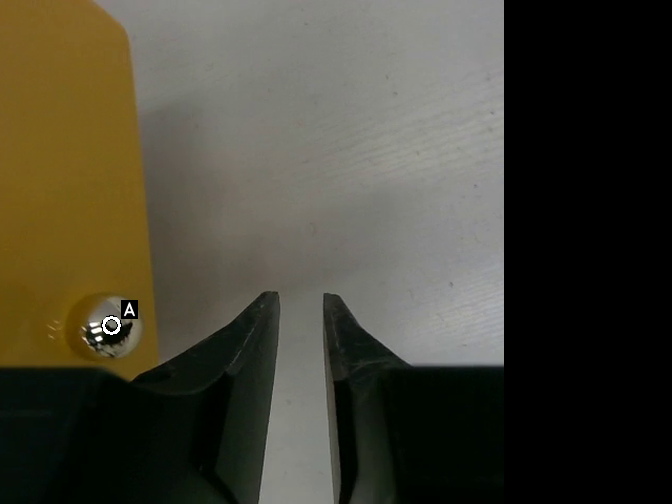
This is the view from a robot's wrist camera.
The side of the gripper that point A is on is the left.
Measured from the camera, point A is 5 inches away.
